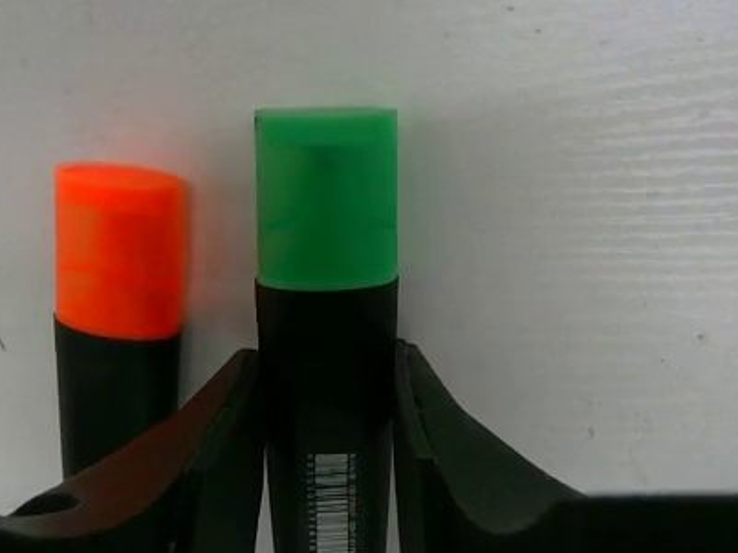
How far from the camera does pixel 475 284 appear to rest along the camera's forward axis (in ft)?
0.47

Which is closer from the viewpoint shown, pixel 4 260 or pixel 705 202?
pixel 705 202

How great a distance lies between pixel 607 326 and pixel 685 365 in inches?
0.65

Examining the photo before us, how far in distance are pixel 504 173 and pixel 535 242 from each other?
0.01 meters

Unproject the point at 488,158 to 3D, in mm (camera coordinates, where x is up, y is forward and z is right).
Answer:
(22, 135, 22)

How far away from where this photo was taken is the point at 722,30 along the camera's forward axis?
0.12m

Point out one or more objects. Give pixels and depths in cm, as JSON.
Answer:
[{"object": "green-capped highlighter", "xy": [326, 319], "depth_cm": 12.8}, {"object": "orange-capped highlighter", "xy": [119, 304], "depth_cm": 14.0}]

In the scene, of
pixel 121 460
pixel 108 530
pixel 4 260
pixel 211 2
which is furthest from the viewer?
pixel 4 260

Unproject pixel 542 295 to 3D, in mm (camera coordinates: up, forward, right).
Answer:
(-4, 140, 33)

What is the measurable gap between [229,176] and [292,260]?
0.03 m

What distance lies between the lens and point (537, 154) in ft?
0.44

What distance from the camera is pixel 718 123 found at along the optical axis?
126 mm

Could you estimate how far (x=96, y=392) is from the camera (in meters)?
0.15

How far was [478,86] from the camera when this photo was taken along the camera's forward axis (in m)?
0.13

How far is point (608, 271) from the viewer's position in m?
0.14

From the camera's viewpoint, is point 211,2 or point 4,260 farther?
point 4,260

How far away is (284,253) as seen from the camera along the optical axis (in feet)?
0.41

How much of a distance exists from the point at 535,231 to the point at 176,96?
0.07 metres
